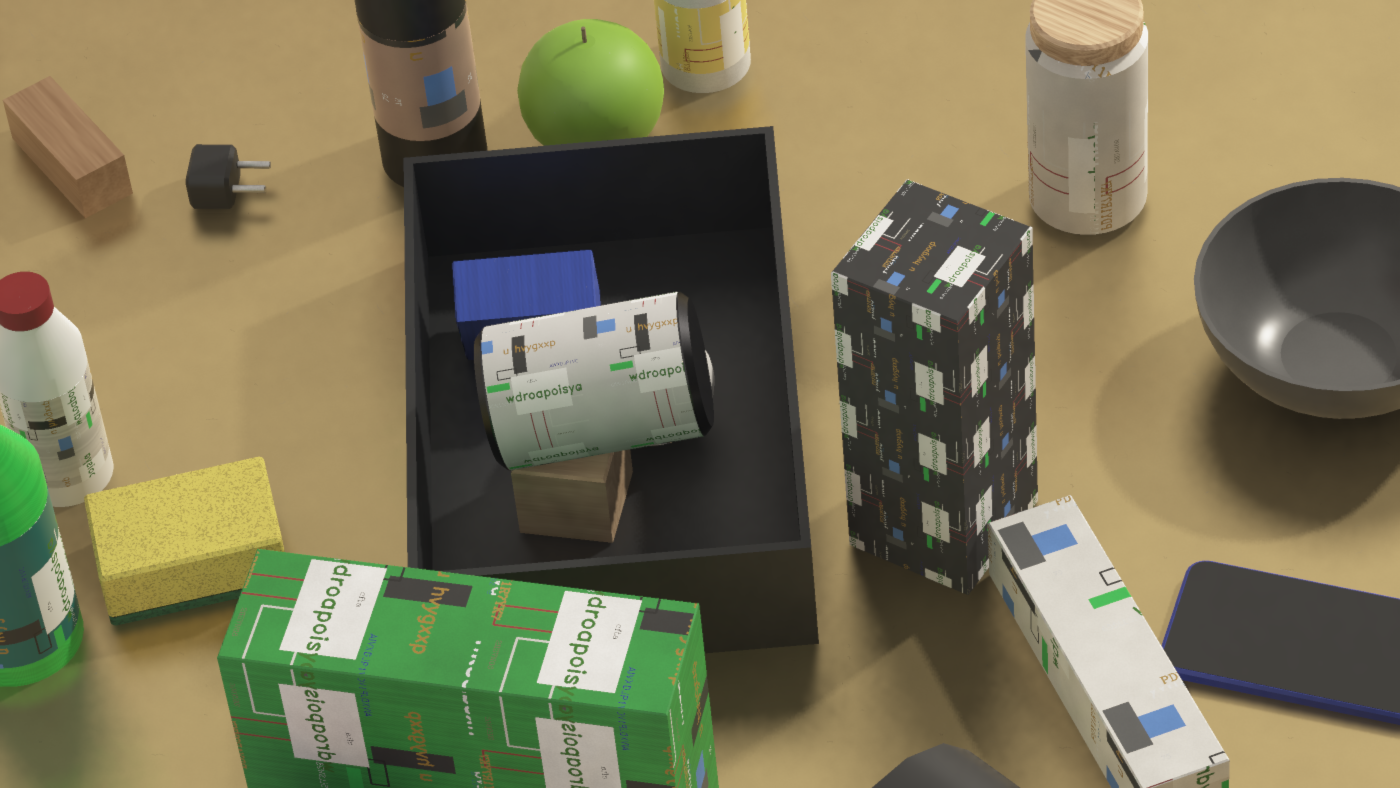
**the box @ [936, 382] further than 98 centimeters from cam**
Yes

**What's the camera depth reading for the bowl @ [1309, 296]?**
Approximately 238 centimeters

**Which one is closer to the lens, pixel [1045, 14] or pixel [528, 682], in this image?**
Pixel [528, 682]

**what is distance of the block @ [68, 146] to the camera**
Approximately 249 centimeters

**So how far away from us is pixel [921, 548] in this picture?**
Approximately 226 centimeters

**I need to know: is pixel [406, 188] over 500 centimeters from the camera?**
No

